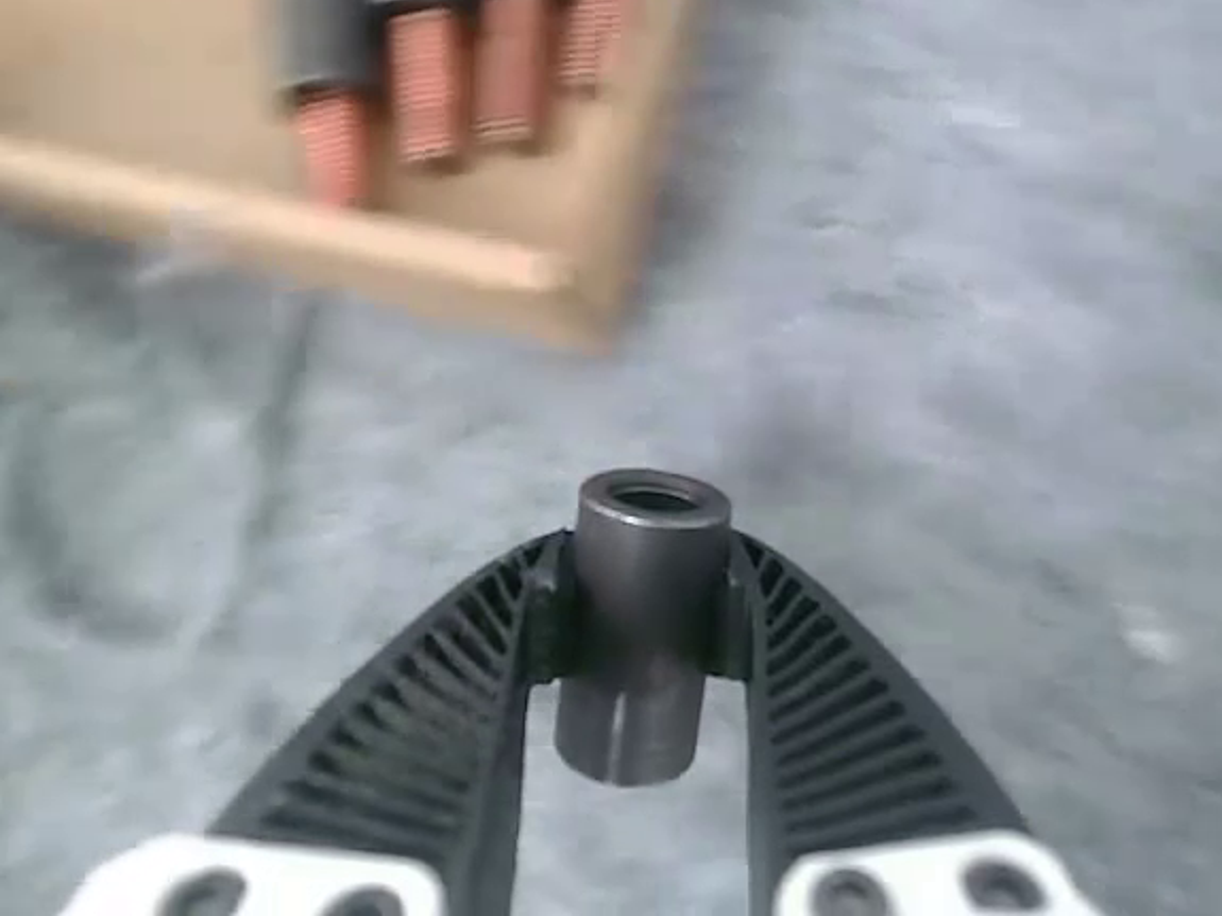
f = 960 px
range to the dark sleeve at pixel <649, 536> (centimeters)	11.4
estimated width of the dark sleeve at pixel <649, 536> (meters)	0.018
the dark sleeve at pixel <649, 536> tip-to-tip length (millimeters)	40
